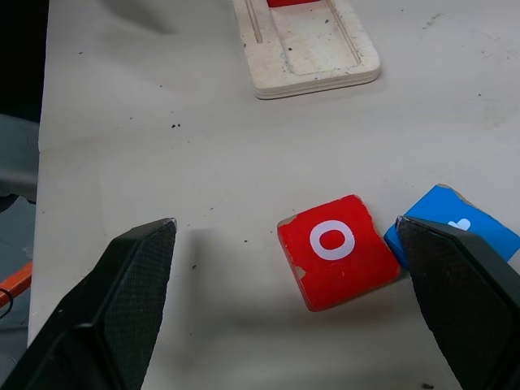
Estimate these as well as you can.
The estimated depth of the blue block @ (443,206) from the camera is 106 millimetres.
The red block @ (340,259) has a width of 30 millimetres.
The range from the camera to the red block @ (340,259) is 100 millimetres.
